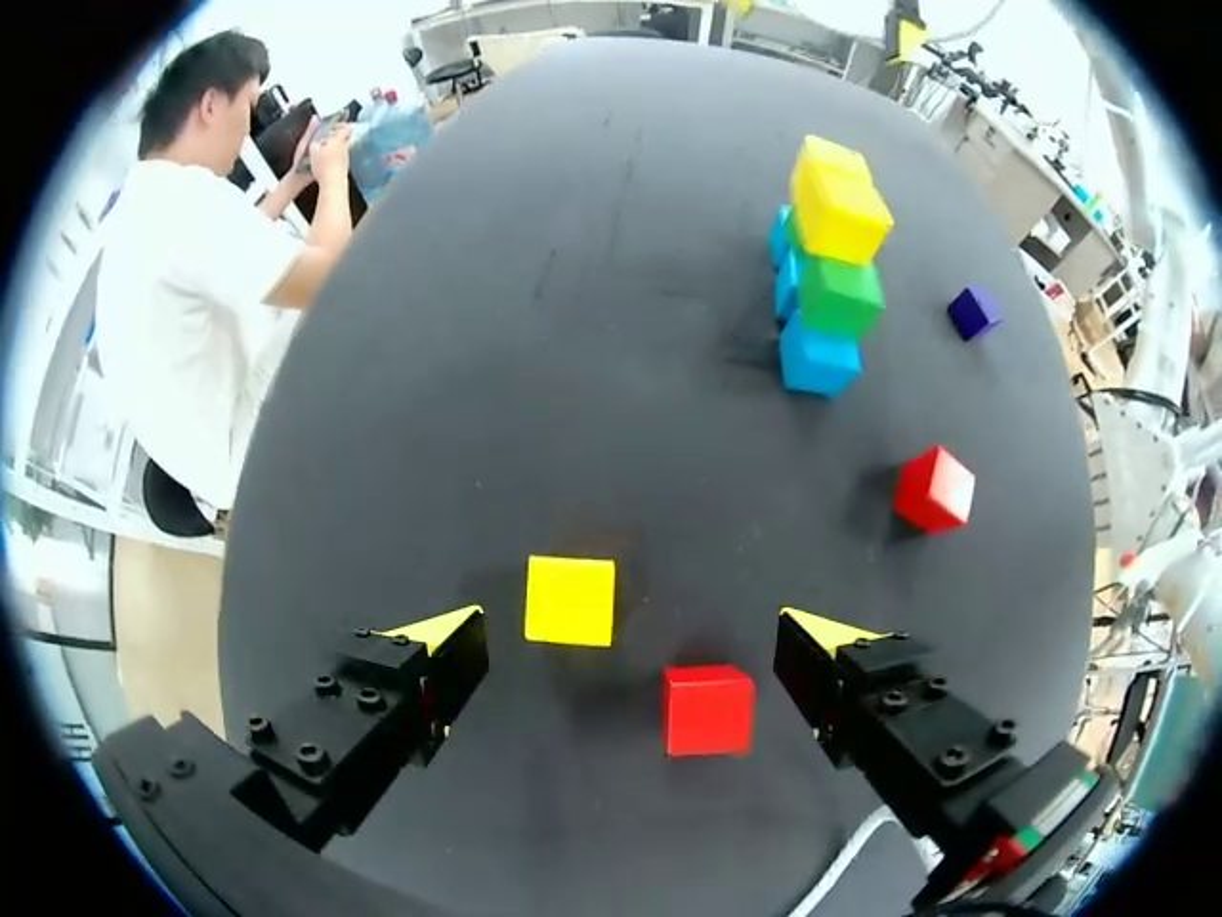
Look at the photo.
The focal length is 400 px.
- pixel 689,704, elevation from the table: 2.9 centimetres
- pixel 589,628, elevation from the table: 2.9 centimetres
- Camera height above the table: 17.1 centimetres
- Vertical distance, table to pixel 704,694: 2.9 centimetres
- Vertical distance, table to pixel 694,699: 2.9 centimetres
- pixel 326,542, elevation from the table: 0.0 centimetres
